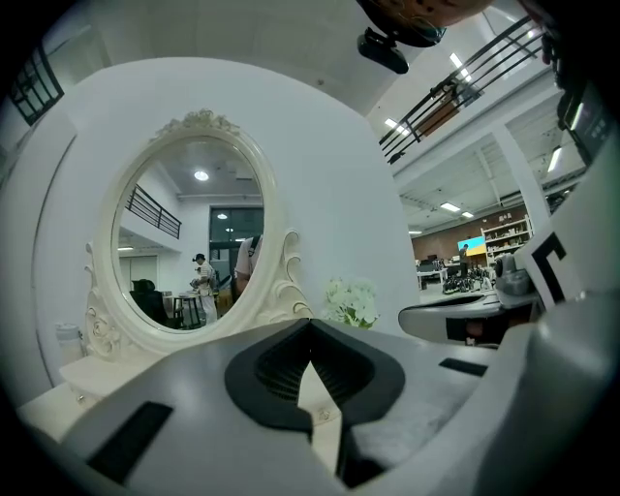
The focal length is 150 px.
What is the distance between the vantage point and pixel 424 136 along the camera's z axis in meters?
2.196

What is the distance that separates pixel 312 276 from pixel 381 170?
26.62 inches

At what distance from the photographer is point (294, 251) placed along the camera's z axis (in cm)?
35.5

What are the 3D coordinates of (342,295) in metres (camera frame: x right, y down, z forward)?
(0.071, 0.102, 0.297)

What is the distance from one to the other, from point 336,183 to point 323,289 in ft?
1.226

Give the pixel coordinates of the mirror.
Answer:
[185, 247]

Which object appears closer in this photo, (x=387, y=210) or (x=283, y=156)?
(x=283, y=156)

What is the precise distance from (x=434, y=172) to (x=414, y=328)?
338.6cm

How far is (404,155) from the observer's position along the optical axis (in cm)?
236.7

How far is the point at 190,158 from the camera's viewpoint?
0.341 metres

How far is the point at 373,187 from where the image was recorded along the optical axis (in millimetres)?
598

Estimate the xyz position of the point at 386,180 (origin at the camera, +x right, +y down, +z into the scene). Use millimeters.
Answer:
(397, -348, 665)

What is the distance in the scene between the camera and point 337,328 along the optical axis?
8.8 centimetres

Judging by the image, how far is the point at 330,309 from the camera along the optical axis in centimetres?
29.3

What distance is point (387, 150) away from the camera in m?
3.030

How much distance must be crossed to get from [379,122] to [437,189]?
290.3 centimetres

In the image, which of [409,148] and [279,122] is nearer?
[279,122]

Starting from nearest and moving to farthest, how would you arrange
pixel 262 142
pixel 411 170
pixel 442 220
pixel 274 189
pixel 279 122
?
pixel 274 189
pixel 262 142
pixel 279 122
pixel 411 170
pixel 442 220
